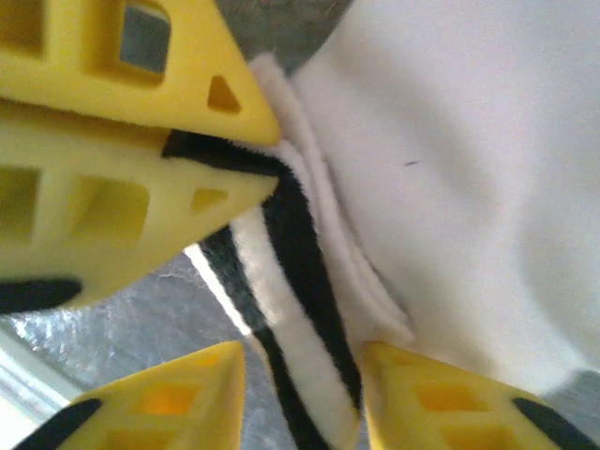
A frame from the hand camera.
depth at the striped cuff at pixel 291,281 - 2.9 inches
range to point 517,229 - 3.1 inches
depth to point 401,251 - 3.6 inches
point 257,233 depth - 2.9 inches
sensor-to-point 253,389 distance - 5.4 inches
